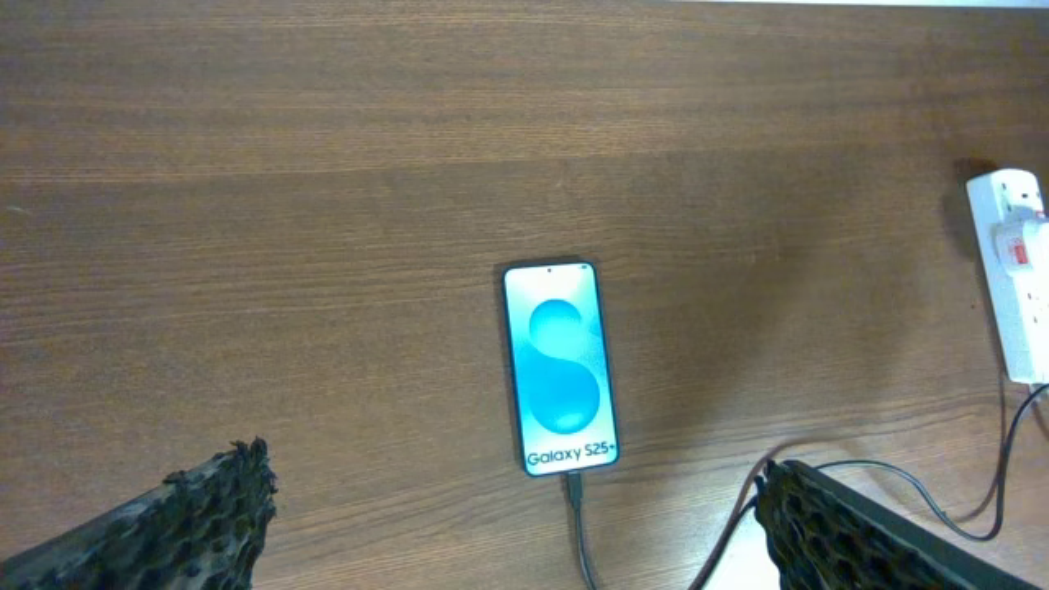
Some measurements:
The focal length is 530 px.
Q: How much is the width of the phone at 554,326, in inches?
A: 2.9 inches
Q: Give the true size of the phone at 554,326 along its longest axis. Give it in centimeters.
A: 15.7 centimeters
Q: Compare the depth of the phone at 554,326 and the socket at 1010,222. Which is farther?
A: The socket
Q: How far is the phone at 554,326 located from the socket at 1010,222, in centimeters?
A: 46.1 centimeters
